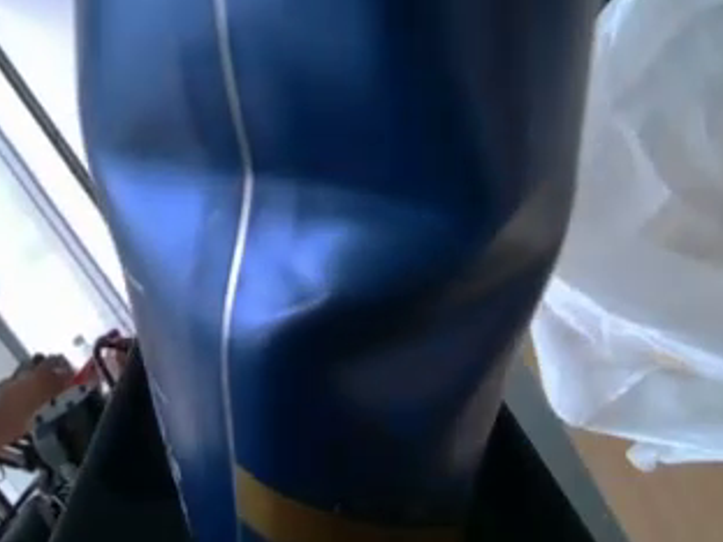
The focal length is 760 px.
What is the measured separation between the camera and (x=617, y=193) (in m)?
0.450

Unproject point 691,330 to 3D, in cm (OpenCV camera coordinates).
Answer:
(13.4, 2.5, 33.9)

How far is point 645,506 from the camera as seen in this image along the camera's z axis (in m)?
1.152

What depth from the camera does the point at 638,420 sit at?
1.011ft

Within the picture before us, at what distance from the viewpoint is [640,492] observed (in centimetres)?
114.6

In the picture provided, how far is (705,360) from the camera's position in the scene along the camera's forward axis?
313 mm

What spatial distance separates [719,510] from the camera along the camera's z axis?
3.873 feet

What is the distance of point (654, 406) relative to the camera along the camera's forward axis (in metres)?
0.310

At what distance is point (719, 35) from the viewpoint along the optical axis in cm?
44.1

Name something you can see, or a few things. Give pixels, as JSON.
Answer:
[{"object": "tube", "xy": [332, 232]}]
